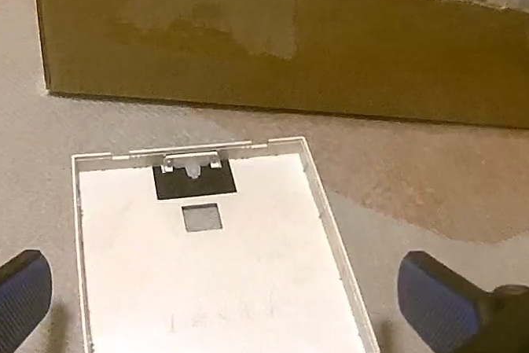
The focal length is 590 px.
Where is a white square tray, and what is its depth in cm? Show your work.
Pixel: (251, 299)
Opposite edges: (80, 282), (347, 257)
Size in pixels = sqrt((347 - 80)**2 + (282 - 257)**2) = 268 px
Physical size ~ 8.6 cm
Distance = focal length * physical size / size in pixels = 590 * 8.6 / 268 = 18.9 cm
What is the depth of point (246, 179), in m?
0.207
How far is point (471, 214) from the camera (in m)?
0.211
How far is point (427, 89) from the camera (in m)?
0.224
